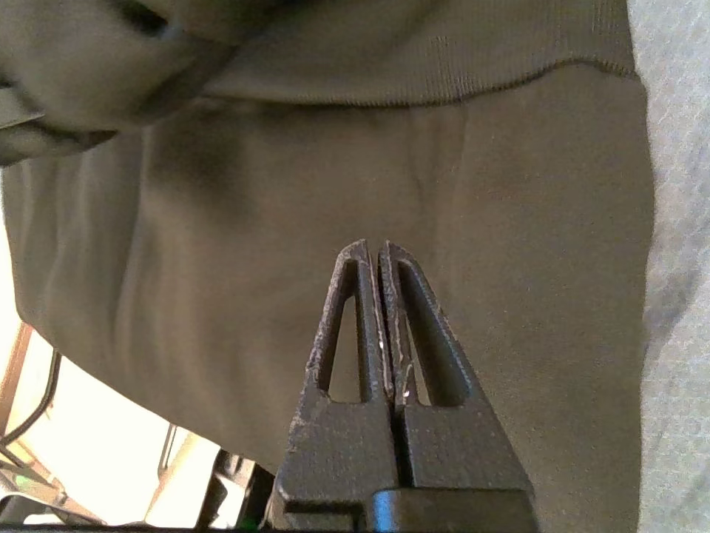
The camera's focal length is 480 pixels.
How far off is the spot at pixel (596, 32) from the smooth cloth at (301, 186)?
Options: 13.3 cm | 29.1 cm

13.3 cm

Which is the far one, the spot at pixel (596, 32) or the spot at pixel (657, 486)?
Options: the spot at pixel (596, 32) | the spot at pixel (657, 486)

the spot at pixel (657, 486)

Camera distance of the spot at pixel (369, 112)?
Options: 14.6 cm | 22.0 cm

22.0 cm

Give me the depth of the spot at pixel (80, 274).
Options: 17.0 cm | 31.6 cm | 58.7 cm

31.6 cm

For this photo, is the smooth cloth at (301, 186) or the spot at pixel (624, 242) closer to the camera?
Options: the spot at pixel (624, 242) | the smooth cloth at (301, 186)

the spot at pixel (624, 242)

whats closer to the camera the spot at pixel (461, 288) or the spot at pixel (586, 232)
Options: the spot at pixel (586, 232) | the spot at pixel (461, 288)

the spot at pixel (586, 232)

